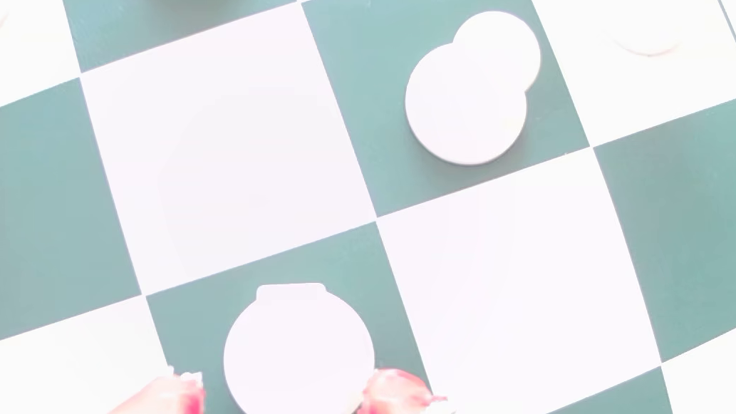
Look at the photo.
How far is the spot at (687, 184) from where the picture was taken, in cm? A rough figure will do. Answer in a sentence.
It's about 14 cm away.
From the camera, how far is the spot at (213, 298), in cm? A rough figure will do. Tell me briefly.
Close to 13 cm.
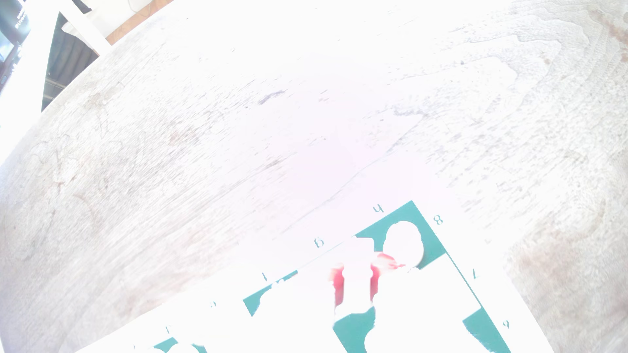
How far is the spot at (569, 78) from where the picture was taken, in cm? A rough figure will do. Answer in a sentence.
It's about 23 cm away.
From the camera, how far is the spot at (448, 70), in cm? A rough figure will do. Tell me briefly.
Close to 25 cm.
